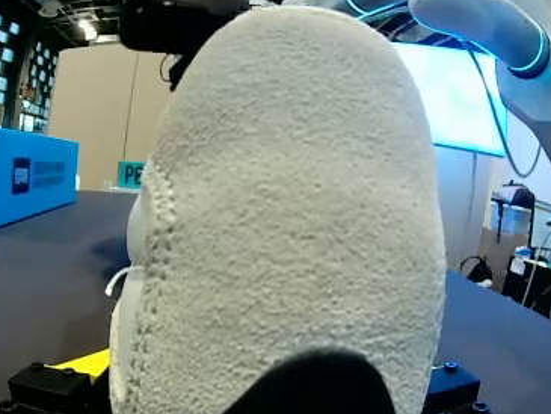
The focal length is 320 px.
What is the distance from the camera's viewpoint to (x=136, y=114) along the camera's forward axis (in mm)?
2233

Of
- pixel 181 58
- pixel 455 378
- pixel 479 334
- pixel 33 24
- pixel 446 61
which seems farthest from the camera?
pixel 33 24

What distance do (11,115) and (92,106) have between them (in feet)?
13.803

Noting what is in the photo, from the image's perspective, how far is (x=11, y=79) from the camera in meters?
4.182

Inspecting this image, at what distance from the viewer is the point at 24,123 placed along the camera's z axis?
458.0cm

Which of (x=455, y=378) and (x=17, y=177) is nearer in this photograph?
(x=455, y=378)

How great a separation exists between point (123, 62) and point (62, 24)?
15.601 ft

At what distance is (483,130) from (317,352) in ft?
6.503

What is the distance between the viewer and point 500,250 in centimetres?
235.6

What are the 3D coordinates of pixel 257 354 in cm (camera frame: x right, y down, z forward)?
(-0.3, 2.3, 4.7)

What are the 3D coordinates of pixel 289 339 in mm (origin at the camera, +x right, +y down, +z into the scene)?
(2, 21, 48)

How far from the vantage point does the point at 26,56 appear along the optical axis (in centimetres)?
432.3

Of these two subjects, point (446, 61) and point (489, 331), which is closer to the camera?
point (489, 331)

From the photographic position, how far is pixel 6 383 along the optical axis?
0.087m

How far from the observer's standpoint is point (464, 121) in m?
1.598

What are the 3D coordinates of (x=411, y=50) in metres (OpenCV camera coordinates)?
(0.880, -1.001, 1.734)

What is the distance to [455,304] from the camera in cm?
27.7

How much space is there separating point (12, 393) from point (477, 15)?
0.587 m

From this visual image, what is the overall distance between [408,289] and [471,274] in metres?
2.801

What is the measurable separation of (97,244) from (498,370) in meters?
0.409

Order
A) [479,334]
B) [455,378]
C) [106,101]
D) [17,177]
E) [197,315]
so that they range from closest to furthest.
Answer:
[197,315]
[455,378]
[479,334]
[17,177]
[106,101]

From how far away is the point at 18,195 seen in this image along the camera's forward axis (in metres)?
0.373
